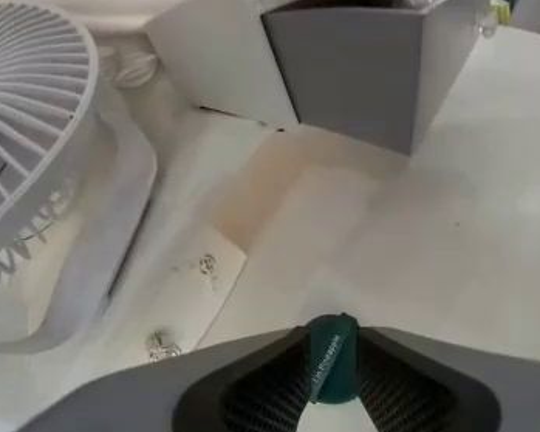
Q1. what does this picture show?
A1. a gripper holding a small dark green item over a white surface, with a white fan, a grey box and some jewelry on a card nearby.

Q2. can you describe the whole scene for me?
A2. this is a view looking down on a white tabletop, with a white fan on the left and a grey box-like container at the back. a pale card with a small piece of jewelry lies on the table, with another shiny piece near its edge. at the bottom, dark gripper fingers hold a dark green object with pale lettering on it.

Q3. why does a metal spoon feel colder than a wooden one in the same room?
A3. metal conducts heat away from your hand faster than wood does.

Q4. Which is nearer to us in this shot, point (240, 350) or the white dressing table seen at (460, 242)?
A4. Point (240, 350).

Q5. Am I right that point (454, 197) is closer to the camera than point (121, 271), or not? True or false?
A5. False.

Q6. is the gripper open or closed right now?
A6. it's closed around a dark green object.

